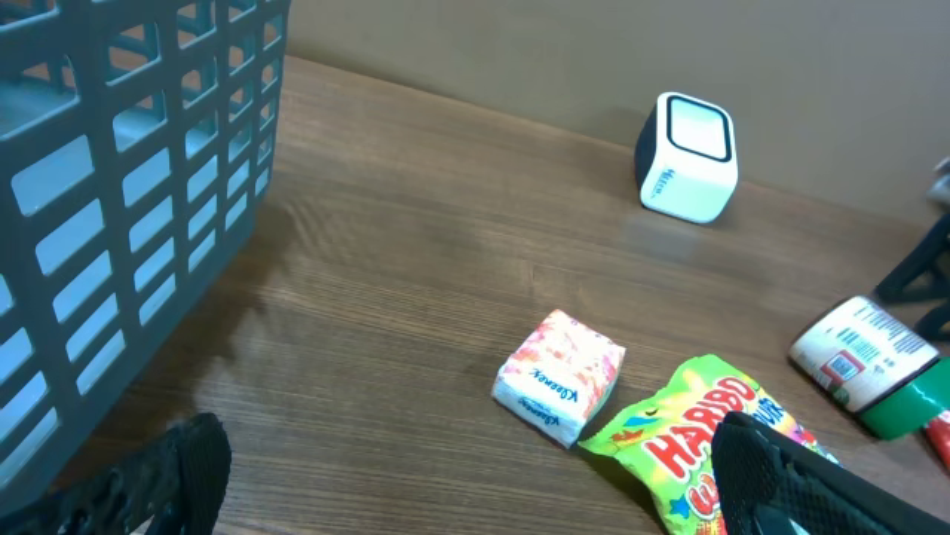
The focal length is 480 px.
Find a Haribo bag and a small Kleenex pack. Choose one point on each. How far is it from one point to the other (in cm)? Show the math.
Haribo bag: pixel (655, 437), depth ≈ 25.8 cm
Small Kleenex pack: pixel (555, 379), depth ≈ 26.5 cm
Gap across the image ≈ 6.0 cm
Depth gap = 26.5 − 25.8 = 0.7 cm
Total distance = √(gap across the image² + depth gap²) = √(6.0² + 0.7²) = 6.0 cm
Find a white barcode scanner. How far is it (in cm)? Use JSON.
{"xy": [685, 156], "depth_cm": 47.2}
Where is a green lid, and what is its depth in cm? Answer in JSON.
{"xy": [901, 413], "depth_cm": 31.1}
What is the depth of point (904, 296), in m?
0.345
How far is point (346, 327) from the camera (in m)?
0.292
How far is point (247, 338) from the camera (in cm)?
26.9
